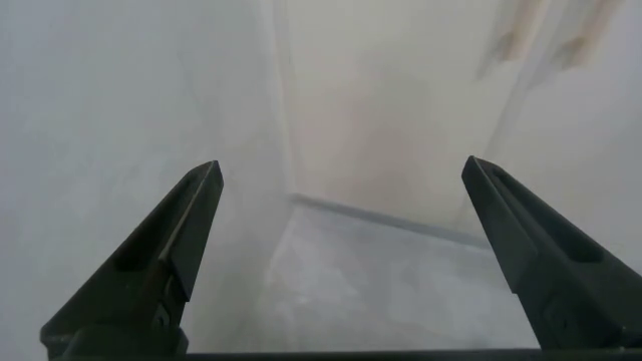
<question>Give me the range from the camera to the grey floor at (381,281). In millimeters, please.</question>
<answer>801</answer>
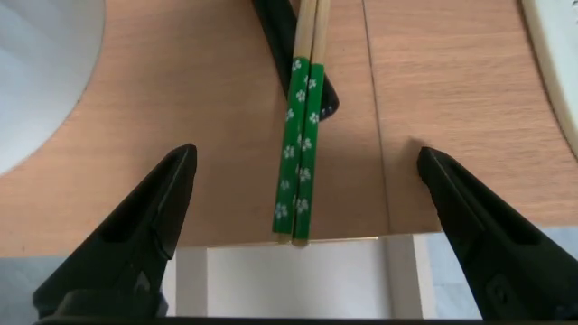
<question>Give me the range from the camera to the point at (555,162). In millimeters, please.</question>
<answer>139</answer>
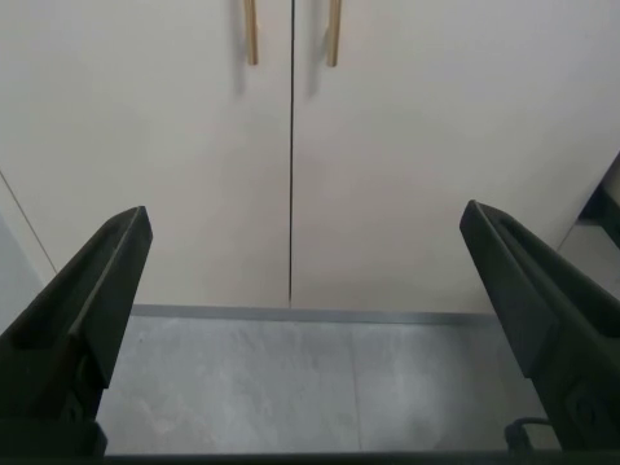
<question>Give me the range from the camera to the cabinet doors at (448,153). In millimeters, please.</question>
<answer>511</answer>
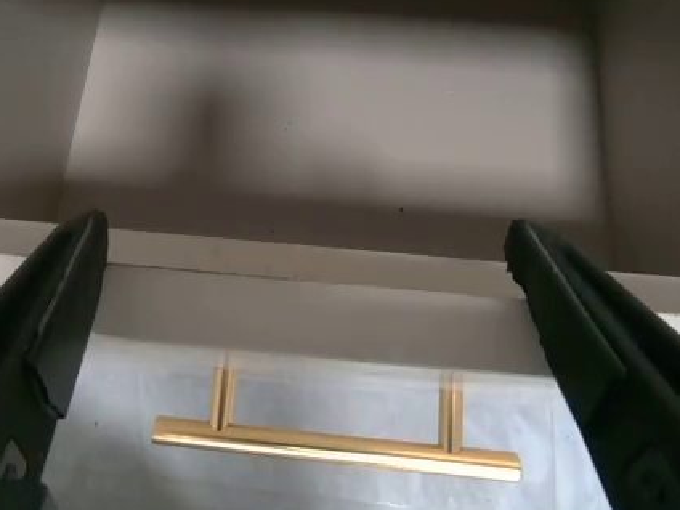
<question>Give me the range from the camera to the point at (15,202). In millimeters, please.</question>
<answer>267</answer>
